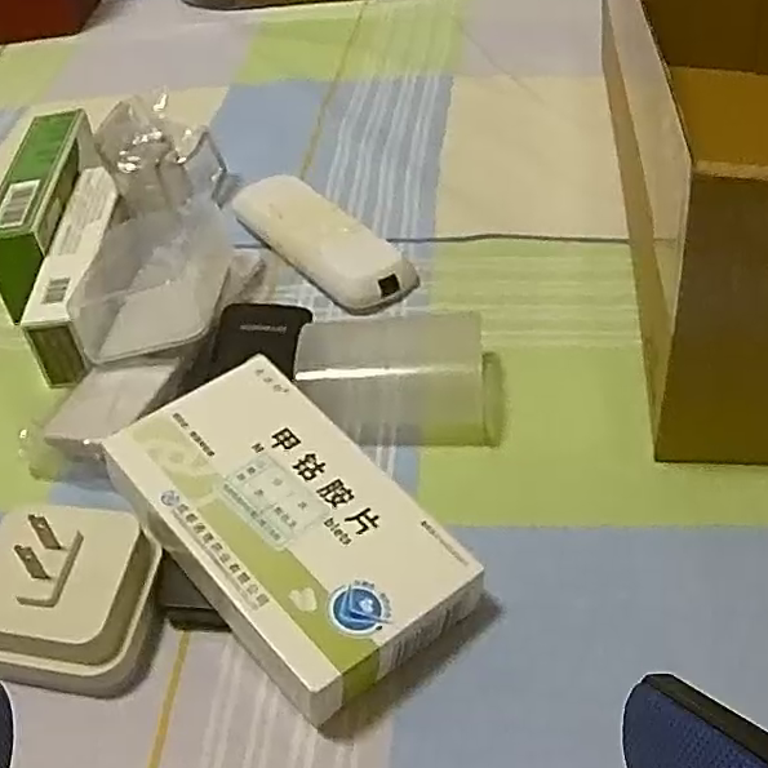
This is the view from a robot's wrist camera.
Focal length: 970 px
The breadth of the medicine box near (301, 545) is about 7.2 cm.
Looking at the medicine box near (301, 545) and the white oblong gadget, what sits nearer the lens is the medicine box.
